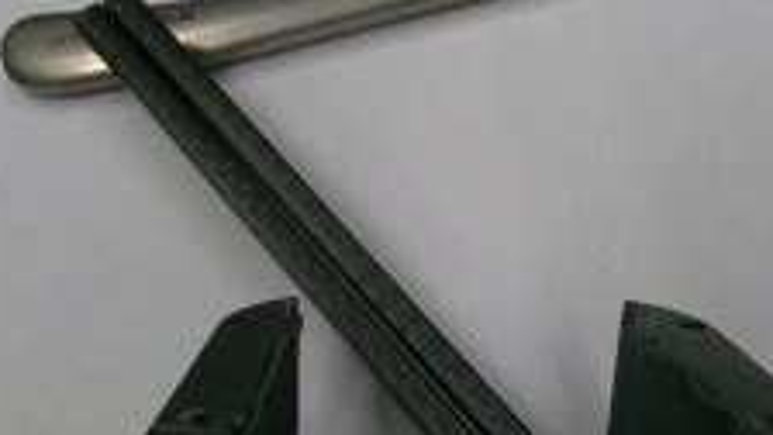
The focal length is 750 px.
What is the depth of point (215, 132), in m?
0.128
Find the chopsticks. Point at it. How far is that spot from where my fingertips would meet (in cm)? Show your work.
Where the fingertips would meet: pixel (441, 344), depth ≈ 11.2 cm
Chopsticks: pixel (343, 277), depth ≈ 11.7 cm
Forward = object depth - fingertip depth = 11.7 - 11.2 = 0.5 cm
Right of the fingertips ≈ -1.5 cm
Down from the fingertips ≈ -1.0 cm
Straight-line distance = √(forward² + right² + down²) = √(0.5² + (-1.5)² + (-1.0)²) = 1.9 cm
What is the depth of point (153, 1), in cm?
15.4
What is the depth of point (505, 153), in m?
0.133
